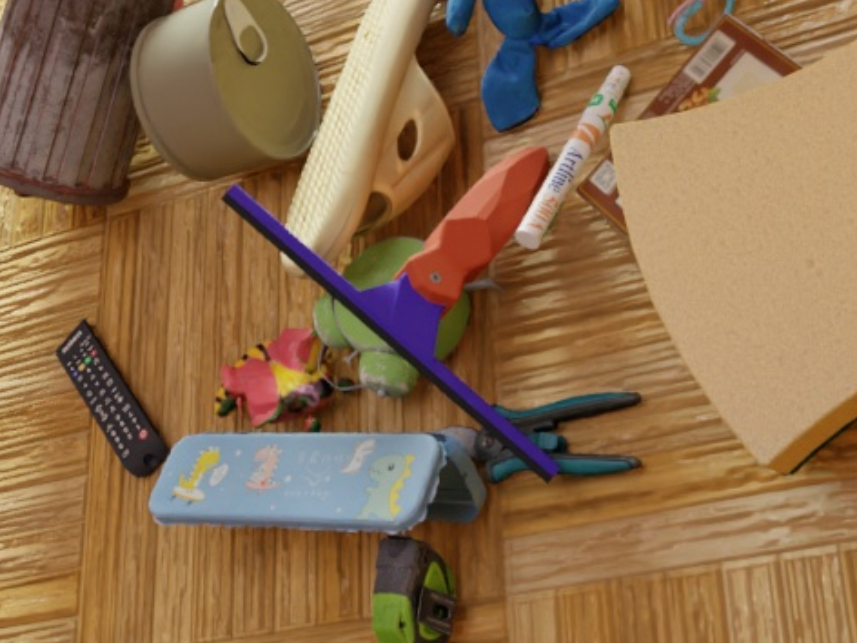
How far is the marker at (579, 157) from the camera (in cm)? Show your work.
Opposite edges: (627, 67), (523, 248)
Real size across the line of sight ~ 12.9 cm
Size in the image = sqrt((627 - 523)**2 + (248 - 67)**2) = 209 px
Focal length ~ 1670 px
Distance = focal length * real size / size in the image = 1670 * 12.9 / 209 = 103.1 cm
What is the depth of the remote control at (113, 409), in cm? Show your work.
Opposite edges: (67, 335), (156, 471)
Real size across the line of sight ~ 11.7 cm
Size in the image = sqrt((156 - 67)**2 + (471 - 335)**2) = 163 px
Distance = focal length * real size / size in the image = 1670 * 11.7 / 163 = 119.9 cm
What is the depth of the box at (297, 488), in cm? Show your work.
Opposite edges: (155, 483), (486, 481)
Real size across the line of sight ~ 20.2 cm
Size in the image = sqrt((486 - 155)**2 + (483 - 481)**2) = 331 px
Distance = focal length * real size / size in the image = 1670 * 20.2 / 331 = 101.9 cm
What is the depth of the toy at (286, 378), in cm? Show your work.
Opposite edges: (221, 385), (356, 385)
Real size across the line of sight ~ 8.9 cm
Size in the image = 356 - 221 = 135 px
Distance = focal length * real size / size in the image = 1670 * 8.9 / 135 = 110.1 cm
